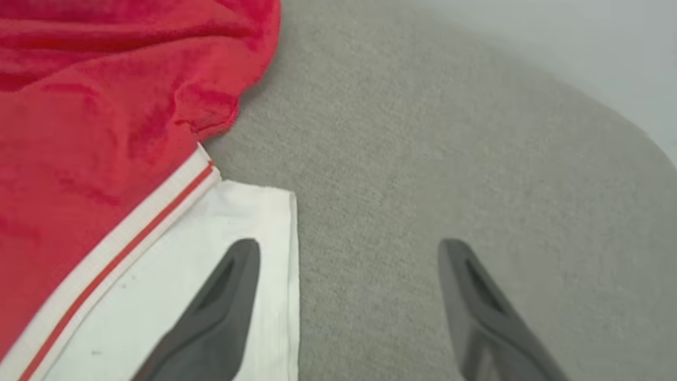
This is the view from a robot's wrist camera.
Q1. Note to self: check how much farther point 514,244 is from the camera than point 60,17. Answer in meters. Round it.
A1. by 0.04 m

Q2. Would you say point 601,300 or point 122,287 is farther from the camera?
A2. The farther one is point 601,300.

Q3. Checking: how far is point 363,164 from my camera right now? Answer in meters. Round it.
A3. I'd say 0.29 m.

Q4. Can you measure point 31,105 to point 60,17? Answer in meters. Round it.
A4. Estimated: 0.06 m.

